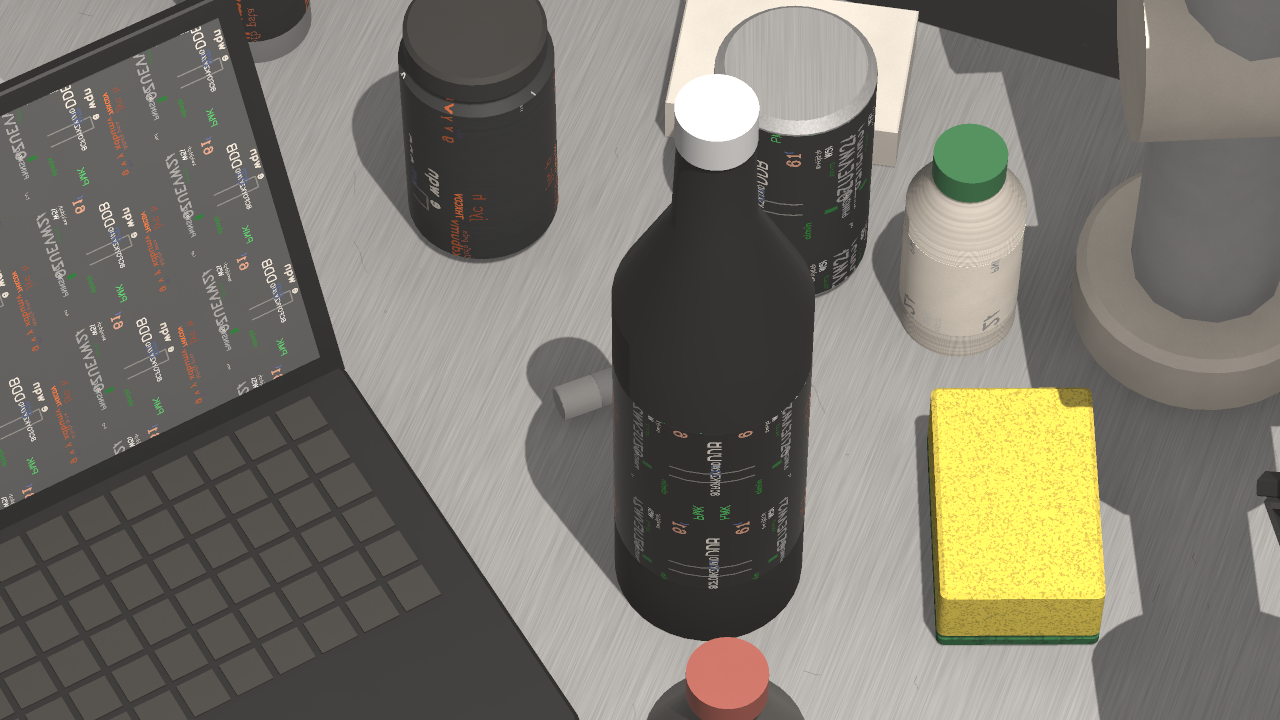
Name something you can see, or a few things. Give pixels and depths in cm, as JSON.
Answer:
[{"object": "sponge", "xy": [1015, 516], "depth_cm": 186.2}, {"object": "jar", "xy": [479, 124], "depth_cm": 189.6}]

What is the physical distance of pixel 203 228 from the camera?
187.2 centimetres

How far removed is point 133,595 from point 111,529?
0.110 ft

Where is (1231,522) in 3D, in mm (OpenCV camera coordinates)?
(241, 66, 1905)

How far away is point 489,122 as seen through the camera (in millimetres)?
1896

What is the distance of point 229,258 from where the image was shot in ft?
6.18

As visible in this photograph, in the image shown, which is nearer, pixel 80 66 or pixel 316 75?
pixel 80 66

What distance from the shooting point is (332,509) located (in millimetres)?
1896

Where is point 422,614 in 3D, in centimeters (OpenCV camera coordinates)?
(-8.7, 10.2, 186.7)

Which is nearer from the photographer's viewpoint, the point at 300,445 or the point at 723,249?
the point at 723,249

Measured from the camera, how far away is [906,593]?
6.190ft

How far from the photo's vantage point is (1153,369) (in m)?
1.92

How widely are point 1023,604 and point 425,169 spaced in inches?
12.22

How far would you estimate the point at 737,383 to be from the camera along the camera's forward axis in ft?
5.66

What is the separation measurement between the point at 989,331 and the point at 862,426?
6.7 cm

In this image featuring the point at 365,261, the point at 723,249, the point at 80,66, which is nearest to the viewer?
the point at 723,249

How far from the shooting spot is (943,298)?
1.92 metres

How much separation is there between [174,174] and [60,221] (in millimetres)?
50
